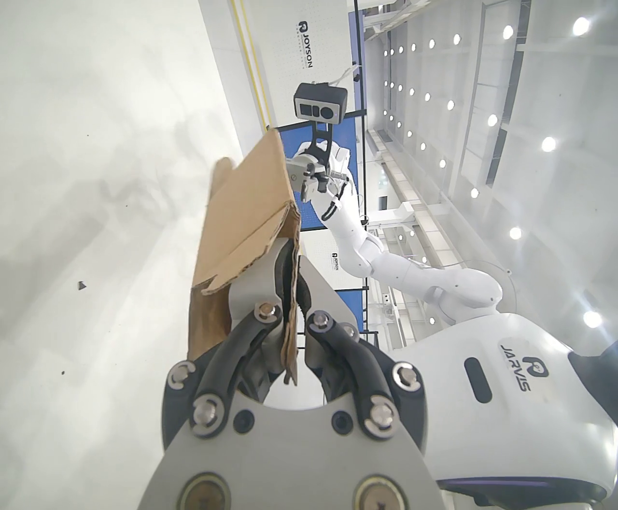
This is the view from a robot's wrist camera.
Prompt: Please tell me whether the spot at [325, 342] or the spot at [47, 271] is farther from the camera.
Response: spot at [47, 271]

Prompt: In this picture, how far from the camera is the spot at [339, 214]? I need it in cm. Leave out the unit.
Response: 46.6

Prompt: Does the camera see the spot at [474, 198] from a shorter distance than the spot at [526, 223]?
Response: No

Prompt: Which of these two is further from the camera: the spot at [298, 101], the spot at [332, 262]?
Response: spot at [332, 262]

